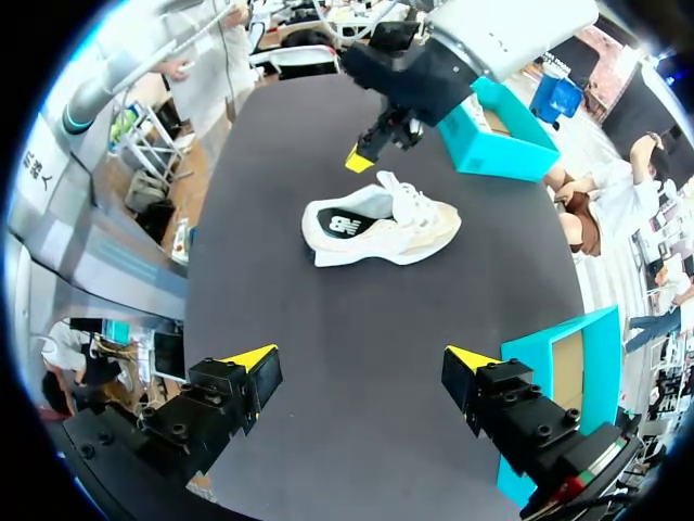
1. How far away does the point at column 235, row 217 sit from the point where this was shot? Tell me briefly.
Roughly 44.9 cm from the viewpoint.
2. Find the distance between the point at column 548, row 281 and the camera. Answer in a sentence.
The camera is 41.3 cm from the point at column 548, row 281.
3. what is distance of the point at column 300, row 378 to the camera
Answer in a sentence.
I'd estimate 35.1 cm.
